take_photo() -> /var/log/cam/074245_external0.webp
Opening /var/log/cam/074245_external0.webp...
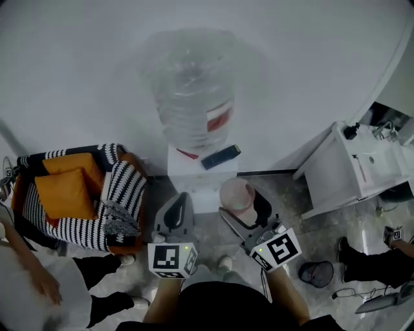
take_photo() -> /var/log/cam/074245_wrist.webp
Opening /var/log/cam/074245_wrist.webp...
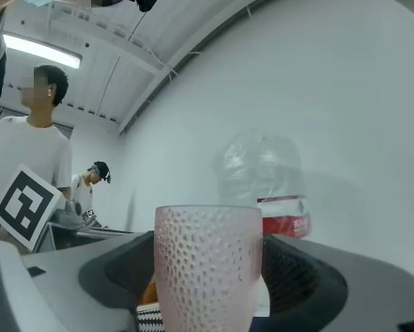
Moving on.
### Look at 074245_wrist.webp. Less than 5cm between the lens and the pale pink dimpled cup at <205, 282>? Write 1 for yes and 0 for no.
0

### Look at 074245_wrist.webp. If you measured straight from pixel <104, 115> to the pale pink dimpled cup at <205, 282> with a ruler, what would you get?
~322cm

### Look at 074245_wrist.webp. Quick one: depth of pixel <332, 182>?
~38cm

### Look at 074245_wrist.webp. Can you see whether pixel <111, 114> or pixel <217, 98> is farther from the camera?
pixel <111, 114>

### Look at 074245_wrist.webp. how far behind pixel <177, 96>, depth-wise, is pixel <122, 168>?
~83cm

